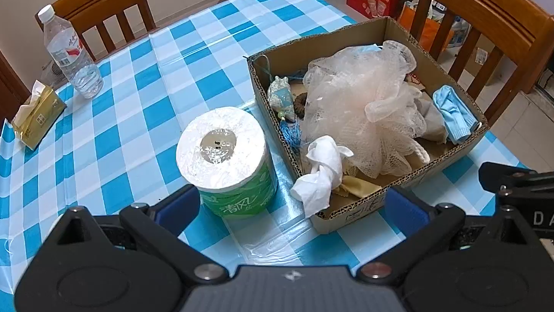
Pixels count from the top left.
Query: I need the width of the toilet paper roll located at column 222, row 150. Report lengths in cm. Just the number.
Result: 8.8
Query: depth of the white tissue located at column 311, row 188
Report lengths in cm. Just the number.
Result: 24.1
